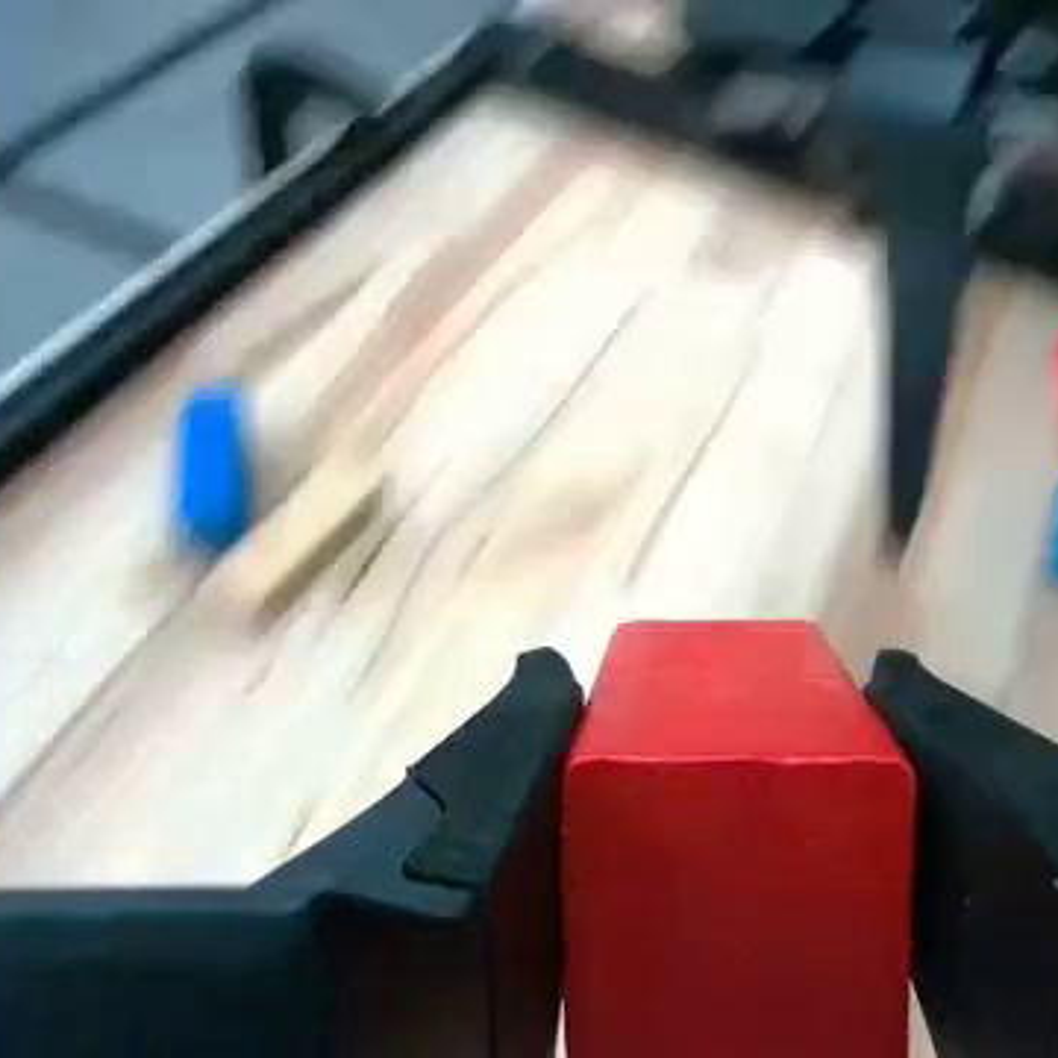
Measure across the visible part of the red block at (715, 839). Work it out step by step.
Physical span ≈ 2.8 cm
Edges: (562, 839), (912, 839)
Span in the image = 912 - 562 = 350 px
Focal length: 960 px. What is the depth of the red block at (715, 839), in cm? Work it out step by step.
Distance = focal length * physical span / span in the image = 960 * 2.8 / 350 = 7.7 cm
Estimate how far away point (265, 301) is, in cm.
47.1
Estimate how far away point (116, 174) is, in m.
1.857
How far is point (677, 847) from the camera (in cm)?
7.5
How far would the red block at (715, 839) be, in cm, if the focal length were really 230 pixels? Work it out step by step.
Distance = focal length * physical span / span in the image = 230 * 2.8 / 350 = 1.8 cm
